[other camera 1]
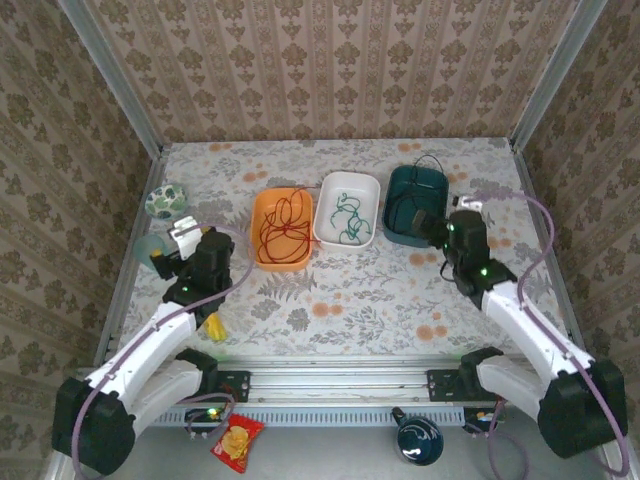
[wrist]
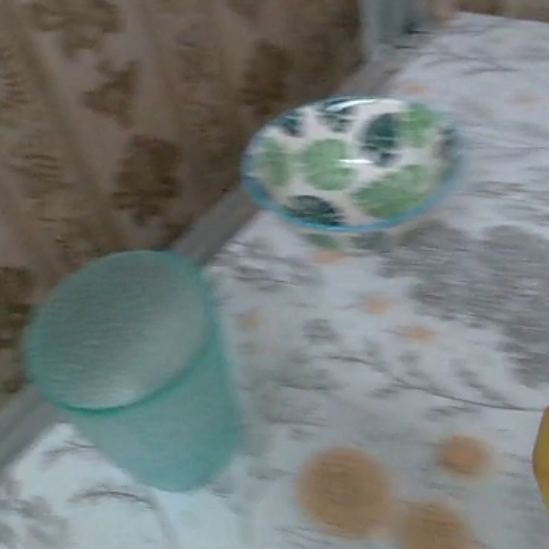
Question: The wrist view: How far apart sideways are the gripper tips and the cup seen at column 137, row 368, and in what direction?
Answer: left 0.032 meters

